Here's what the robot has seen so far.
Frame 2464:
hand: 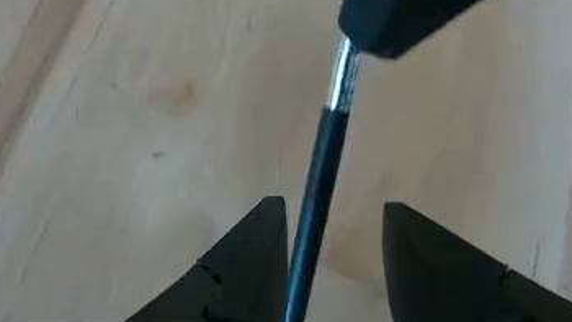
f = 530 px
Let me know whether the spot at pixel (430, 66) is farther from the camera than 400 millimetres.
No.
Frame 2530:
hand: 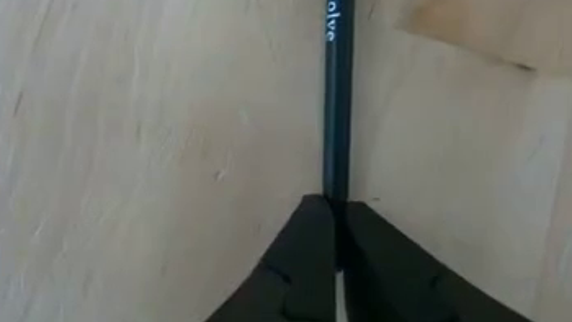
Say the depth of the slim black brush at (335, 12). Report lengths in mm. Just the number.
78
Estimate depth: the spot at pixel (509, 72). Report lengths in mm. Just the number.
80
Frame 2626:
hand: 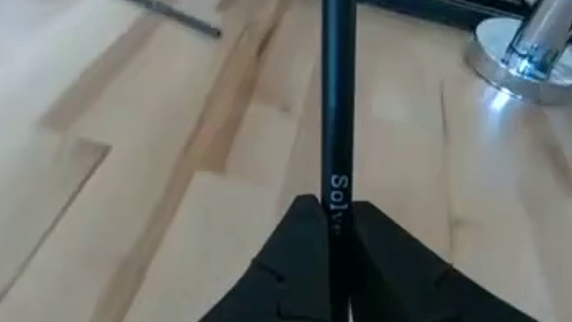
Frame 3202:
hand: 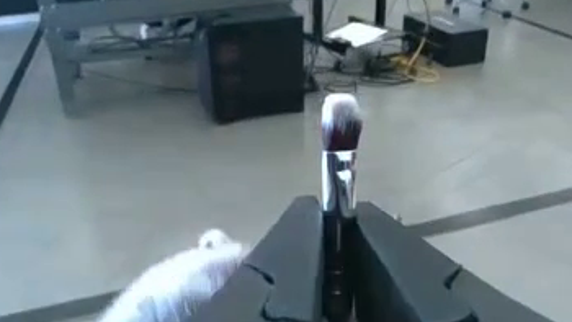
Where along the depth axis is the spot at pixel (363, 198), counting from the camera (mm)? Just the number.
1883
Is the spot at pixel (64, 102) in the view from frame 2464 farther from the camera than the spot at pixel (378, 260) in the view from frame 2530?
Yes.
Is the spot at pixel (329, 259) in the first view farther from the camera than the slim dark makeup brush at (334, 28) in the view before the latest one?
Yes.
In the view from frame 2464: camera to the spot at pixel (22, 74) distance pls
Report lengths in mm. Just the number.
130
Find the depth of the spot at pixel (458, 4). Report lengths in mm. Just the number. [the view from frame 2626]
474
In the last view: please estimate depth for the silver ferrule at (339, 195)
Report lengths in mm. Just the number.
101
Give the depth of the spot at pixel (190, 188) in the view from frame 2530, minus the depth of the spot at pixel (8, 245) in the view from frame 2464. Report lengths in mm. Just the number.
-46
